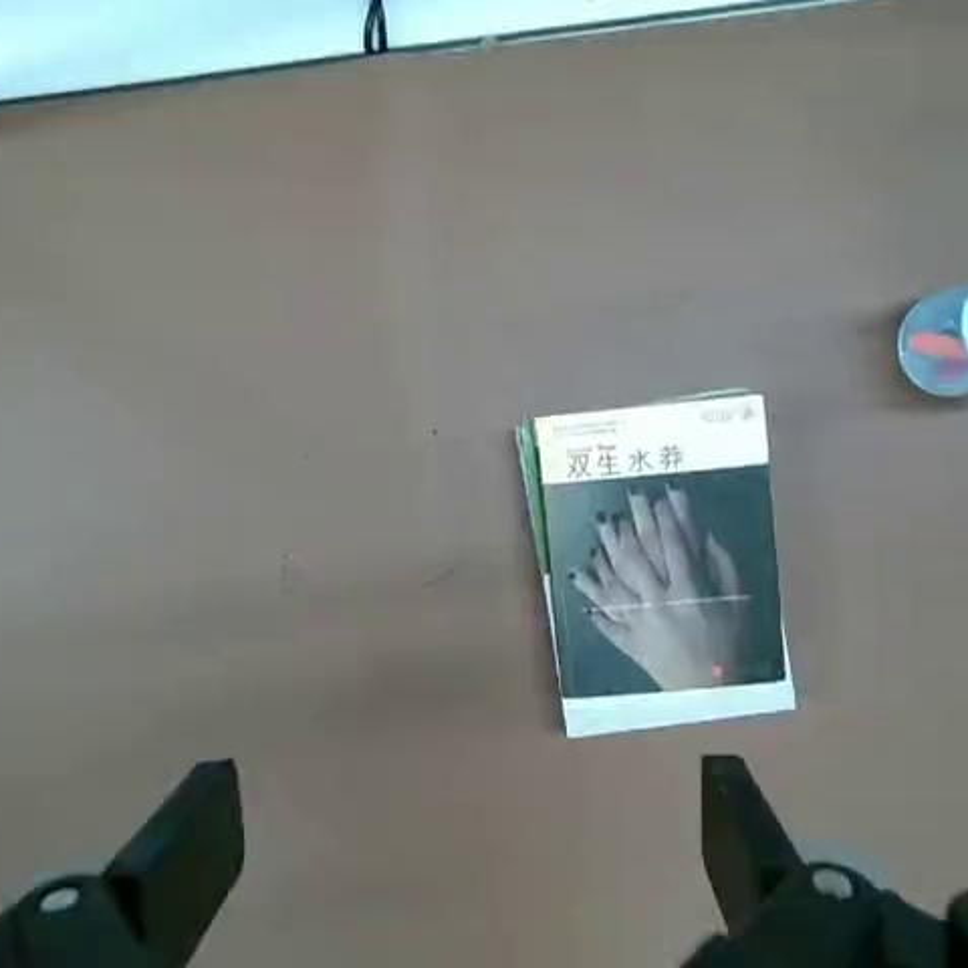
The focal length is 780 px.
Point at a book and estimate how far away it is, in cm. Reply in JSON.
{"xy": [650, 503], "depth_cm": 57.1}
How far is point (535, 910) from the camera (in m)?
0.63
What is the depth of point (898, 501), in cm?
62.3
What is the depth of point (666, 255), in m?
0.62
